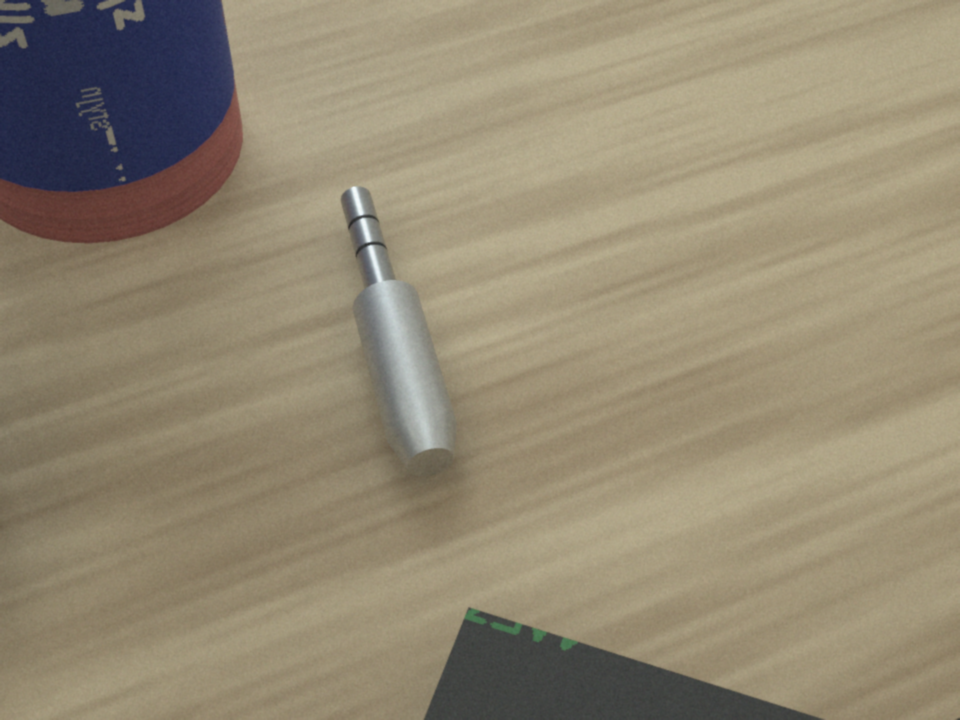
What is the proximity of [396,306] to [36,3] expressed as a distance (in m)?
0.08

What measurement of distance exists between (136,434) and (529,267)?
8.4cm

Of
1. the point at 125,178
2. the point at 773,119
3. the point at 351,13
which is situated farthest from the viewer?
the point at 351,13

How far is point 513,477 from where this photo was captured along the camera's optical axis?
0.857 feet

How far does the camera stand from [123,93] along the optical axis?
0.27m

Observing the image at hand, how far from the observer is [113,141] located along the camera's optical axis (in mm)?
276

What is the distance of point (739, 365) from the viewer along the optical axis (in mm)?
277

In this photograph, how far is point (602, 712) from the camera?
0.734 ft

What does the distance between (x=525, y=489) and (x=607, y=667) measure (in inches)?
1.65

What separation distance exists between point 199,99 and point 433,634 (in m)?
0.12

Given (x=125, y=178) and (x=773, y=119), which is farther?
(x=773, y=119)

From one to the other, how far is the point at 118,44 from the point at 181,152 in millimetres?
32

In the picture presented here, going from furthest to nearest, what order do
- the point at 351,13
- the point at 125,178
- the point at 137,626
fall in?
the point at 351,13, the point at 125,178, the point at 137,626

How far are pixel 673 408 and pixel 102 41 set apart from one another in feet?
0.41

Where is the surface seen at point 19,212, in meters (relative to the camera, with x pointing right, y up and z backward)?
(-0.093, 0.030, -0.293)

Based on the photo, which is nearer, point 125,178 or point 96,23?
point 96,23

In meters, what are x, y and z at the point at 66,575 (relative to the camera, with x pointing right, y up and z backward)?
(-0.071, -0.037, -0.249)

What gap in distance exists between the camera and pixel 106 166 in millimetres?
281

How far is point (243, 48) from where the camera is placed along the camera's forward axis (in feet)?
1.09

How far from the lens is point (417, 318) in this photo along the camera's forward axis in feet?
0.88

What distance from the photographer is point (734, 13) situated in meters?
0.34

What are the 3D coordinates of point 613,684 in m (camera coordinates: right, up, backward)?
(0.021, -0.051, -0.227)
